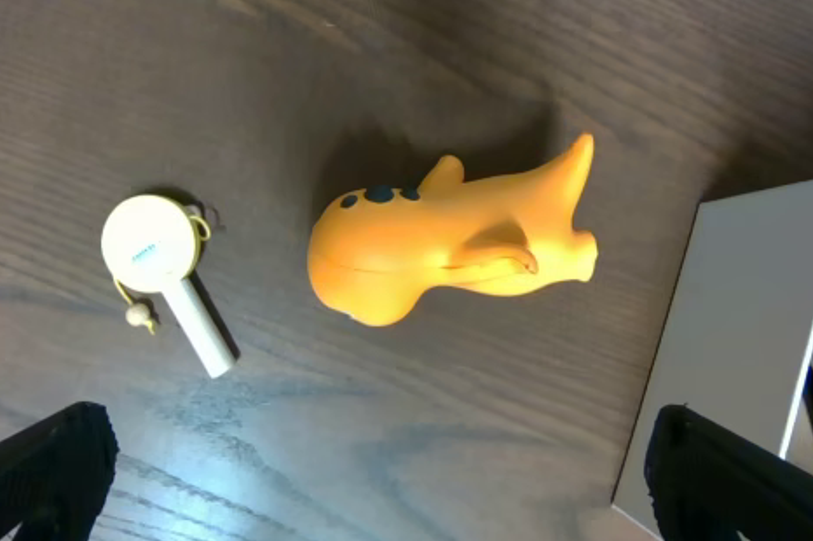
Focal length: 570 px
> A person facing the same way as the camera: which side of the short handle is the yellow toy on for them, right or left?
right
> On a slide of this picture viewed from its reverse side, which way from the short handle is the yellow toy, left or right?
left
